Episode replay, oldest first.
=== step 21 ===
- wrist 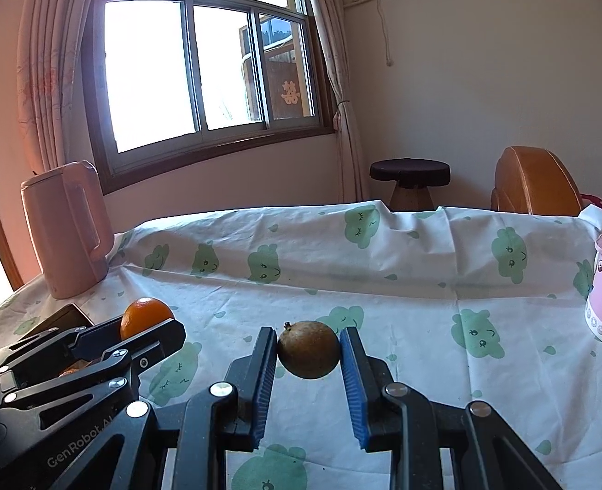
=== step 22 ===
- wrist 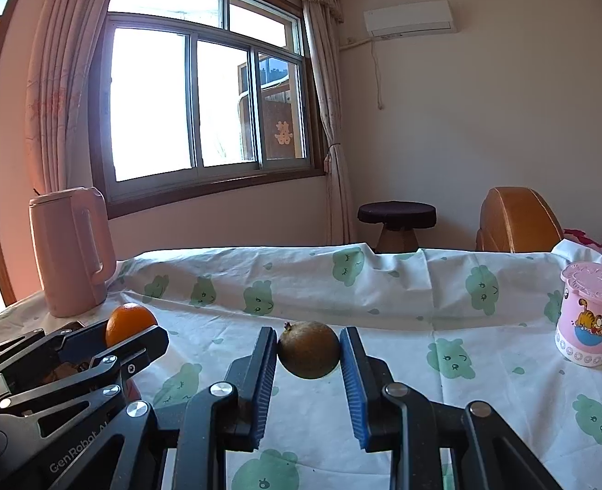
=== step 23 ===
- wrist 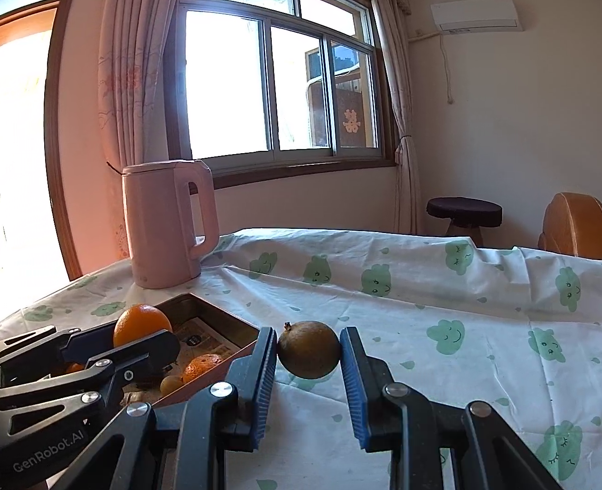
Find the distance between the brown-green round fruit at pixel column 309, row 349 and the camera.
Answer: Roughly 0.4 feet.
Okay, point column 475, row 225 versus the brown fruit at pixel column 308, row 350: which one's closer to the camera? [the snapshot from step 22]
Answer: The brown fruit at pixel column 308, row 350, by the look of it.
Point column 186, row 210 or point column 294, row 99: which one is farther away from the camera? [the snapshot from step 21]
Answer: Point column 294, row 99, I'd say.
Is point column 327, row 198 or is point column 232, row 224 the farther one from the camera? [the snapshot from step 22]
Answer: Point column 327, row 198.
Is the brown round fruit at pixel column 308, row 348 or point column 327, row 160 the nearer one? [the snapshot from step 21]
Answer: Closer: the brown round fruit at pixel column 308, row 348
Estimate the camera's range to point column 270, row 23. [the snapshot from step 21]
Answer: About 5.3 feet from the camera.
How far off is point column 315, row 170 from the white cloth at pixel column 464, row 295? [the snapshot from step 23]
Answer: roughly 4.7 feet
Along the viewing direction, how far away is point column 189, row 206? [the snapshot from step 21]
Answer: Roughly 4.3 feet from the viewpoint.
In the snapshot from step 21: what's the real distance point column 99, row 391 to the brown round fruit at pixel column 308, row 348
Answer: The distance is about 0.3 feet.
